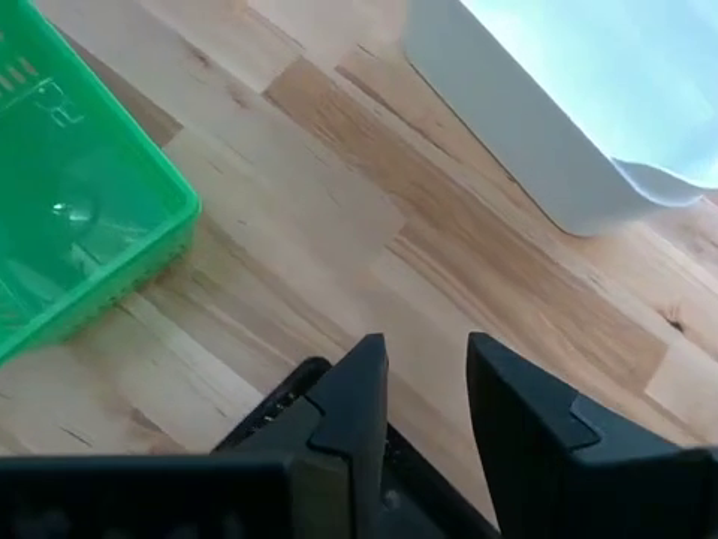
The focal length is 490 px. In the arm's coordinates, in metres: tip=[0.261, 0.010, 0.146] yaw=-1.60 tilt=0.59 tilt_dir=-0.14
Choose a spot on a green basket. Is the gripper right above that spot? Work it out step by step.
Green basket: pixel (50, 207)
Spot straight below the gripper: (381, 370)
Offset right in the image ≈ -0.184 m
Offset up in the image ≈ 0.085 m
Image right, in the arm's axes = (cos(yaw), sin(yaw)) = (cos(-1.60), sin(-1.60)) = (-0.029, -1.000)
Image up, in the arm's axes = (-sin(yaw), cos(yaw)) = (1.000, -0.029)
Move = offset right · image right + offset up · image up = -0.184 · (-0.029, -1.000) + 0.085 · (1.000, -0.029) = (0.090, 0.182) m
Goal = tip + move = (0.261, 0.010) + (0.090, 0.182) = (0.351, 0.192) m
Distance to move = √(0.090² + 0.182²) = 0.203 m
Lined up (within 0.02 m)? 0.203 ≥ 0.02, so no
